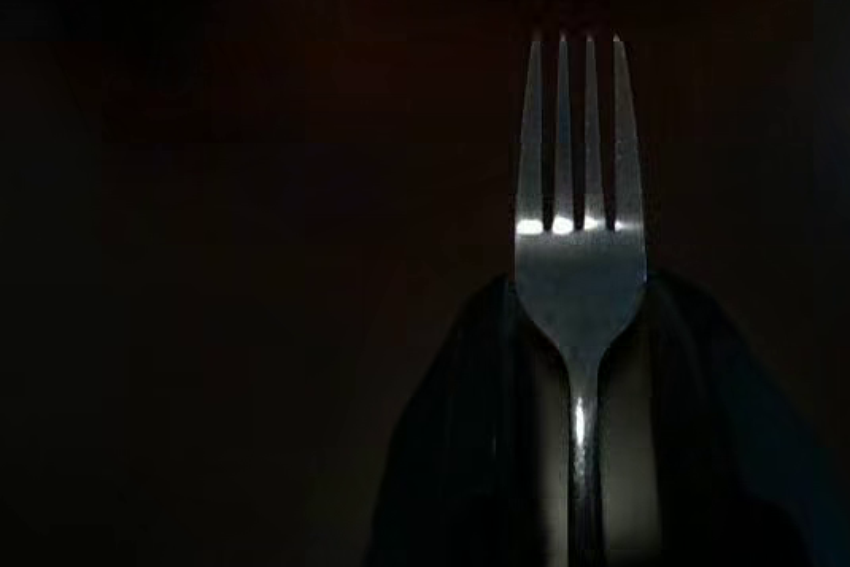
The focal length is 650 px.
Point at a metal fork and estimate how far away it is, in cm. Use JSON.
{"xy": [580, 275], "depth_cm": 10.3}
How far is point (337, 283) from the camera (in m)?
0.12
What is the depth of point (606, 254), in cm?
10.5
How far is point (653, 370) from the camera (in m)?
0.09
